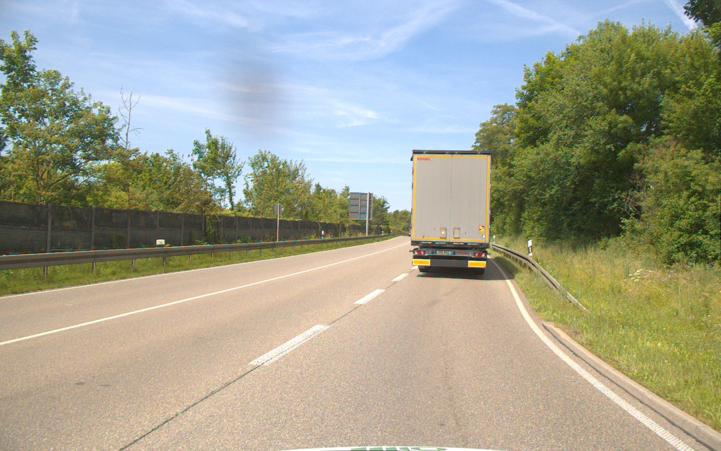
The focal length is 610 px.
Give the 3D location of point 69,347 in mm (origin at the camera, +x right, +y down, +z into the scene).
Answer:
(-3765, 1513, 7681)

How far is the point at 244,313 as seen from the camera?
10974 millimetres

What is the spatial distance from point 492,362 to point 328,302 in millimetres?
5719

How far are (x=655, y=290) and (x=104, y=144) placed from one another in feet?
61.6

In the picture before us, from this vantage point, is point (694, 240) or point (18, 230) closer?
point (18, 230)

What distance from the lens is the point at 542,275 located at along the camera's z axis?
17.8m

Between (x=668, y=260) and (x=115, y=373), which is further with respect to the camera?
(x=668, y=260)

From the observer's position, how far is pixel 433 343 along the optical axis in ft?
27.4

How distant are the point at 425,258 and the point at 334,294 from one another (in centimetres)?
595

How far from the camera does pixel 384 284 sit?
55.9 feet

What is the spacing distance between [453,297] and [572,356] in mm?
6255

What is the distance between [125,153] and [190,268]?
4.75 metres

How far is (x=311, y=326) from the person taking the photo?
9.42 meters

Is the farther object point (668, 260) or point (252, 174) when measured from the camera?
point (252, 174)

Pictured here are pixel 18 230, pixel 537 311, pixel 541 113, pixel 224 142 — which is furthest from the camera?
pixel 224 142

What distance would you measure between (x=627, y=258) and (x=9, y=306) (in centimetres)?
2036

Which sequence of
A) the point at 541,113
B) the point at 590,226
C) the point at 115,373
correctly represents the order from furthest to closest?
1. the point at 590,226
2. the point at 541,113
3. the point at 115,373

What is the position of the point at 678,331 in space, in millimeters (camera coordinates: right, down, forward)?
(4409, 1471, 8558)

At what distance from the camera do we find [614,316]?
33.0ft

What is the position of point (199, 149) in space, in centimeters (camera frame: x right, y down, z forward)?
(-1308, -540, 4766)

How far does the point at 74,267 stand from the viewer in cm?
1659

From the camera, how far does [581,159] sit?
97.2 feet

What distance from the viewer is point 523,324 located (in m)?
10.3
